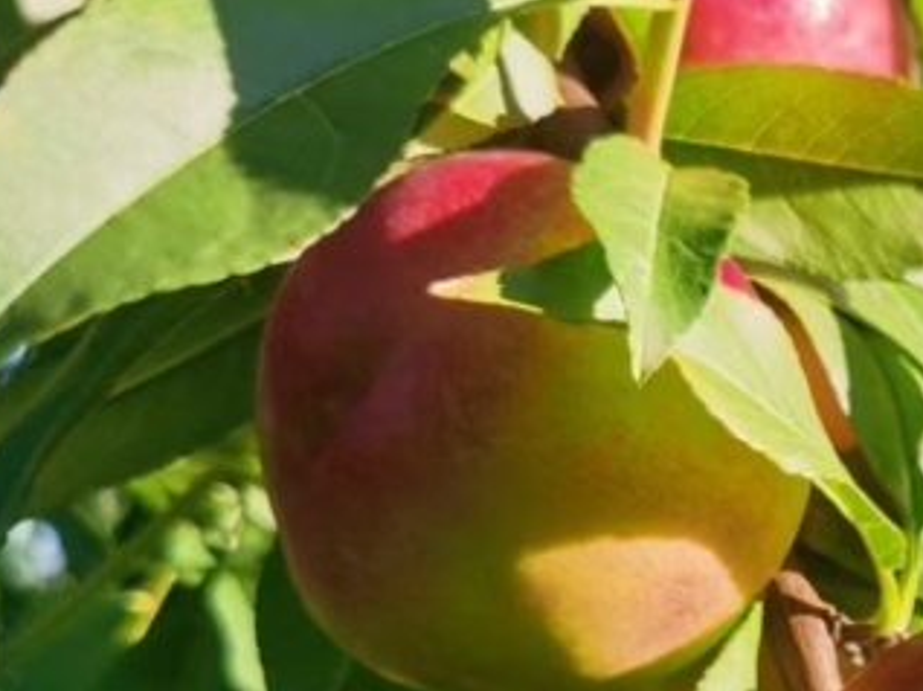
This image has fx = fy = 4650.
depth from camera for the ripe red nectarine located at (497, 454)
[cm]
around 54.2 cm
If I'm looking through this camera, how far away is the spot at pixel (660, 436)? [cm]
around 54.6 cm
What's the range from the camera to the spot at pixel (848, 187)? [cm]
around 57.2 cm
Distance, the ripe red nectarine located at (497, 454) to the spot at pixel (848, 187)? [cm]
around 6.0 cm
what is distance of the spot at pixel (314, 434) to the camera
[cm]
around 54.9 cm
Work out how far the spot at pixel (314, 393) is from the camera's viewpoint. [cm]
around 55.0 cm
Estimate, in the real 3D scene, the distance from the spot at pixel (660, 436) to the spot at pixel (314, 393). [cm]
around 4.2 cm
